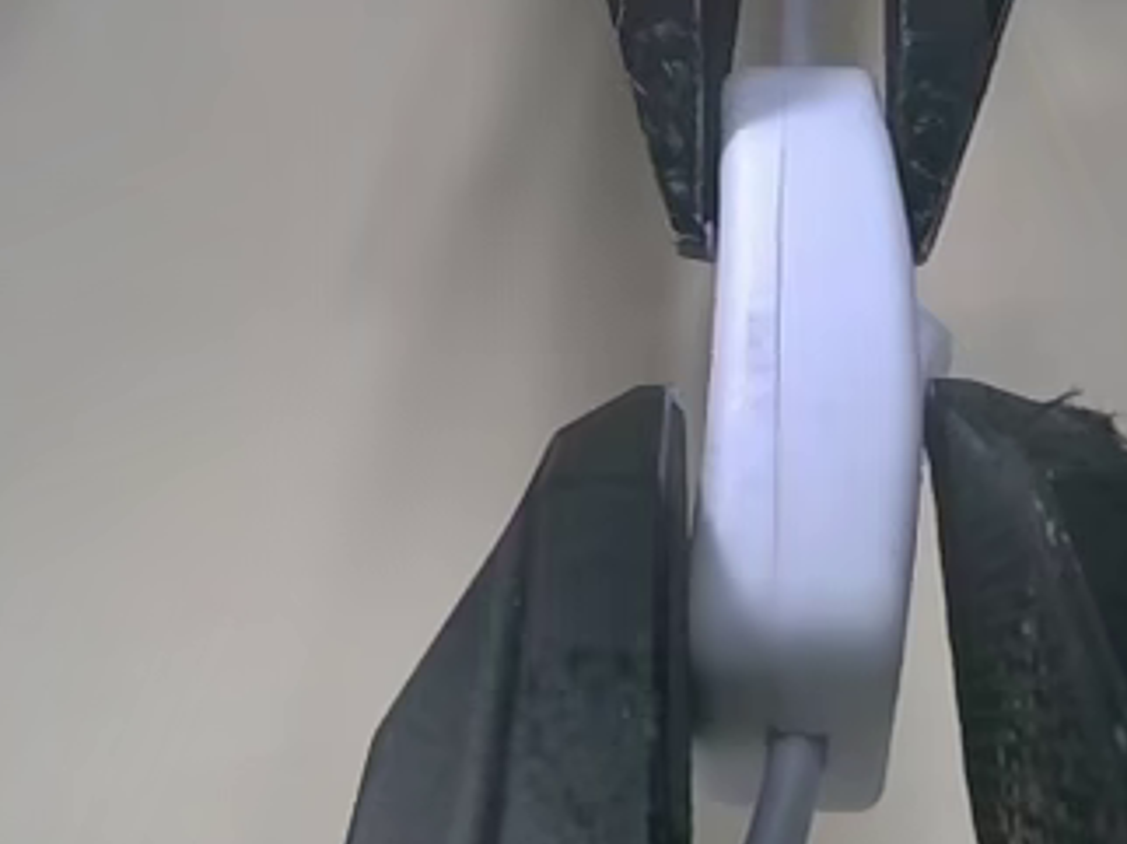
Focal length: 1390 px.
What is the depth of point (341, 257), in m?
0.232
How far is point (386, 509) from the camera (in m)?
0.198
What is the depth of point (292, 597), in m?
0.191
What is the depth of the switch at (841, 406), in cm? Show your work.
Actual span ≈ 1.4 cm
Edges: (710, 397), (923, 413)
Apparent span = √((923 − 710)² + (413 − 397)²) = 214 px
Distance from the camera = focal length × actual span / apparent span = 1390 × 1.4 / 214 = 9.1 cm
